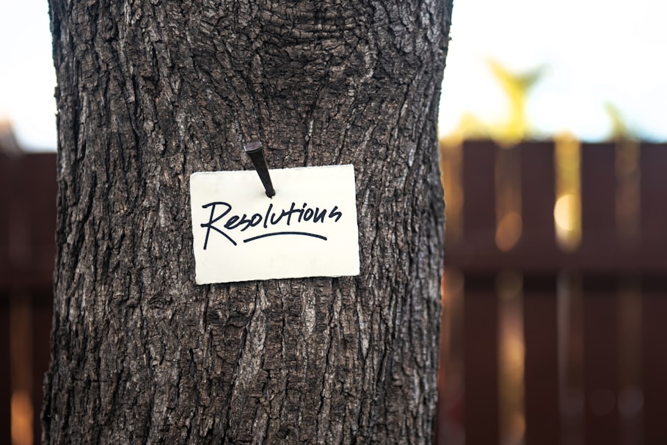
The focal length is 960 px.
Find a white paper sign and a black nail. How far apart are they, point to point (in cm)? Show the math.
White paper sign: at (275, 224), depth ≈ 69.8 cm
Black nail: at (260, 165), depth ≈ 66.1 cm
Offset across the image ≈ 4.0 cm
Depth offset = 69.8 - 66.1 = 3.7 cm
Total distance = √(offset across the image² + depth offset²) = √(4.0² + 3.7²) = 5.4 cm
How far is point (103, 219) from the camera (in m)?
0.707
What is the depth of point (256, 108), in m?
0.693
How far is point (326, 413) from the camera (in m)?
0.702
